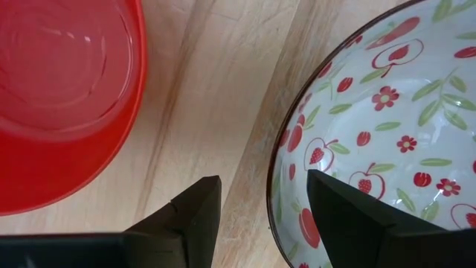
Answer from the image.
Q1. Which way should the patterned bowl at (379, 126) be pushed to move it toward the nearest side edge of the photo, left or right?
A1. right

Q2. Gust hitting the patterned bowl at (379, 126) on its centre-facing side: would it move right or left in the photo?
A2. right

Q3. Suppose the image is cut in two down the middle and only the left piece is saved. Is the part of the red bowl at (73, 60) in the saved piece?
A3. yes

